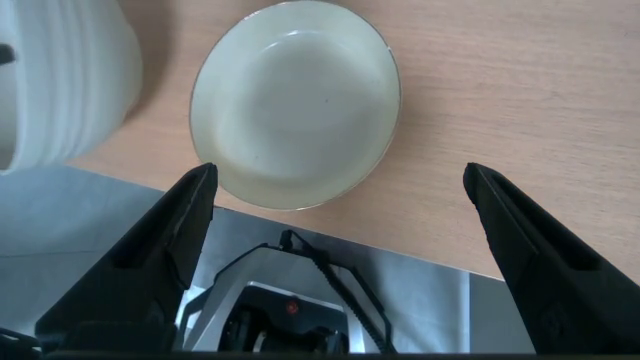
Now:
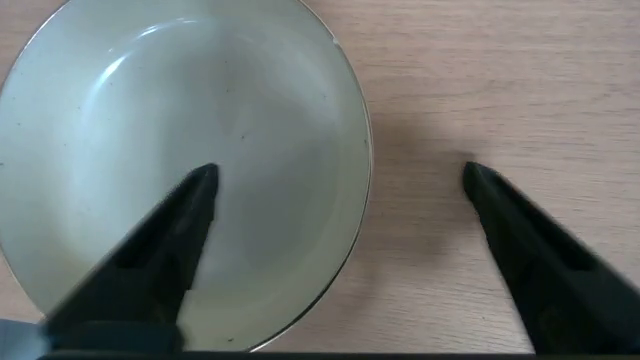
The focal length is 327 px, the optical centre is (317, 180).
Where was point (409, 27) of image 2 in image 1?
[434, 48]
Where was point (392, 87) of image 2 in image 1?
[419, 81]
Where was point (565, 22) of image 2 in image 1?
[529, 53]
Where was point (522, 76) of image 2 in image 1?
[499, 82]
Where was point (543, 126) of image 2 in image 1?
[509, 112]
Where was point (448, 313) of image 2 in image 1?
[435, 220]
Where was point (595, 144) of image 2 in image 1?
[540, 126]
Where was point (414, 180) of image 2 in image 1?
[425, 136]
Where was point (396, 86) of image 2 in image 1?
[422, 81]
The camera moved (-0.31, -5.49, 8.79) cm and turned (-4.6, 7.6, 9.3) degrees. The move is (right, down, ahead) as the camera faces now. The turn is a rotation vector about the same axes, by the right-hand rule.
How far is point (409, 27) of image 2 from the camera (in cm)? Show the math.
Match in image 1: (434, 48)
Lens distortion: small
With the camera's turn undone = (434, 48) rotated by (4.6, -7.6, -9.3) degrees = (366, 8)
Shift in x = 366 - 409 = -43 px
Pixels from centre = 366 - 317 = 49 px
Depth = (focal length * move right - pixels from centre * move ahead) / shift = (327 * (-0.31) - 49 * 8.79) / (-43) = (-101.37 - 430.71) / (-43) = -532.08 / (-43) = 12.4 cm
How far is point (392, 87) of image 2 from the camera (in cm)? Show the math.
Match in image 1: (419, 81)
Lens distortion: small
With the camera's turn undone = (419, 81) rotated by (4.6, -7.6, -9.3) degrees = (356, 43)
Shift in y = 43 - 87 = -44 px
Pixels from centre = 43 - 180 = -137 px
Depth = (focal length * move down - pixels from centre * move ahead) / shift = (327 * (-5.49) - (-137) * 8.79) / (-44) = (-1795.23 - (-1204.23)) / (-44) = -591 / (-44) = 13.4 cm
